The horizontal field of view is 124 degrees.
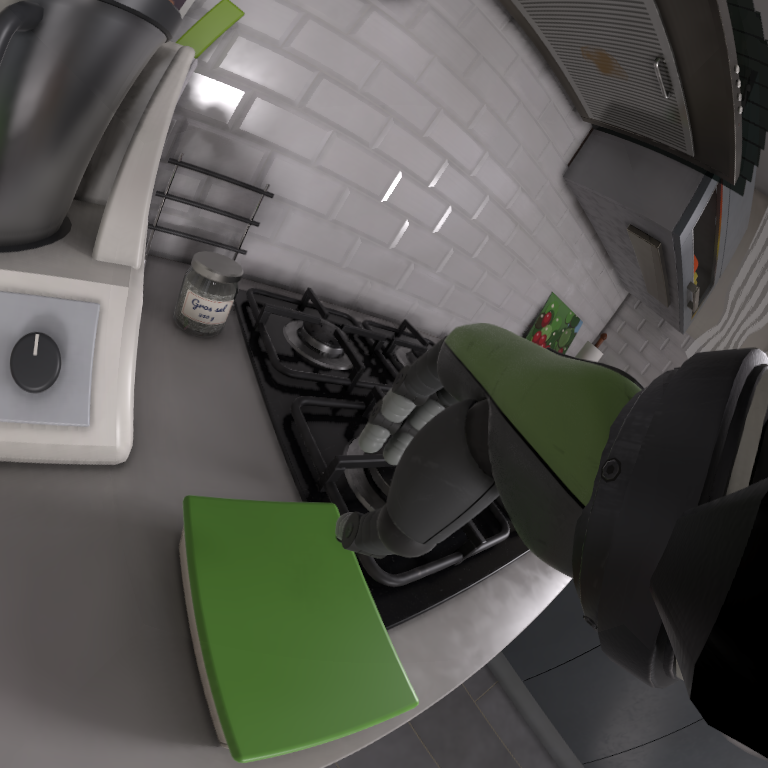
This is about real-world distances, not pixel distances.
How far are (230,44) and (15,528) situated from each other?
0.586 meters

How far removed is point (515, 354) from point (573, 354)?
5.398 ft

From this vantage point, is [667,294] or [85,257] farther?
[667,294]

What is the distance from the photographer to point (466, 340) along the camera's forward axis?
11.8 cm

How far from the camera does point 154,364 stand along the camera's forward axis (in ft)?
0.993

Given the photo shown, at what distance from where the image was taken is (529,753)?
2.547ft

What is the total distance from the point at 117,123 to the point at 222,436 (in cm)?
34.6

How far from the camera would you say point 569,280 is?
1.069 metres

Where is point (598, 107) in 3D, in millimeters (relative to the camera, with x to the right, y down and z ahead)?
(473, -609, 512)

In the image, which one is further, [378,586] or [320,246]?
[320,246]

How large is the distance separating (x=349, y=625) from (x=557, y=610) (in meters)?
1.194

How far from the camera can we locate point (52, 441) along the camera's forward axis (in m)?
0.153

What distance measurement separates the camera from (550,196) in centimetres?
76.8

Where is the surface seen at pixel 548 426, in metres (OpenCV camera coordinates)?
(0.032, 0.008, 0.065)

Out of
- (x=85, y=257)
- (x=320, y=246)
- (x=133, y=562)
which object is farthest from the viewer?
(x=320, y=246)

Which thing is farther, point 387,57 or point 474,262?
point 474,262

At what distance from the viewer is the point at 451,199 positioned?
25.93 inches

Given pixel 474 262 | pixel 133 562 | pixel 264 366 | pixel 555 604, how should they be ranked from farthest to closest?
pixel 555 604
pixel 474 262
pixel 264 366
pixel 133 562

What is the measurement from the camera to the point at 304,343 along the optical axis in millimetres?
494

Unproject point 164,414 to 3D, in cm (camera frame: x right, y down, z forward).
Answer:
(-19.0, 2.6, 26.7)

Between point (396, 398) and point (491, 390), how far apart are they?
93 millimetres

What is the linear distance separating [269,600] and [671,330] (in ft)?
5.816

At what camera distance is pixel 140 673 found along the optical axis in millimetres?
112
